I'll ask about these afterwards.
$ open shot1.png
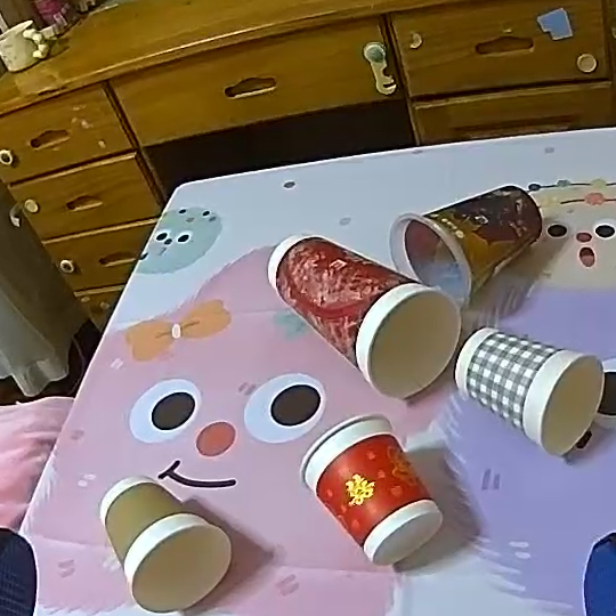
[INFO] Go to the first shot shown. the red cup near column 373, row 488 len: 11 cm
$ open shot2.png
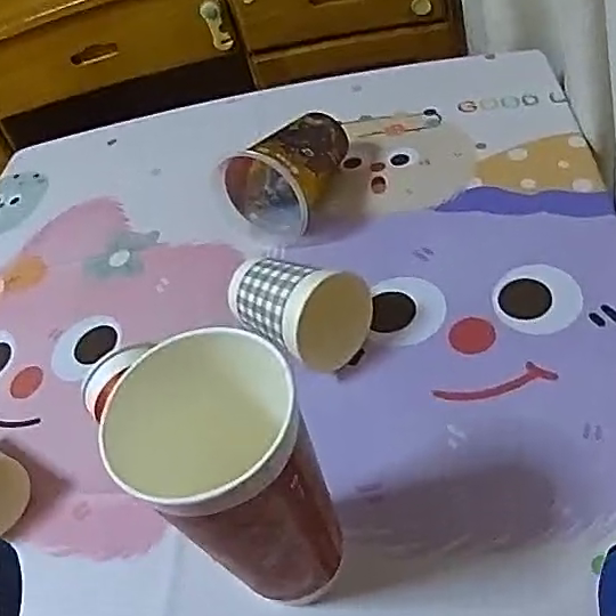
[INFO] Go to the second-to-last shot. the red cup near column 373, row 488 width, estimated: 7 cm
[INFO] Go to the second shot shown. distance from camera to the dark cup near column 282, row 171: 70 cm
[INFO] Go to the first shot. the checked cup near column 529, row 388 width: 7 cm
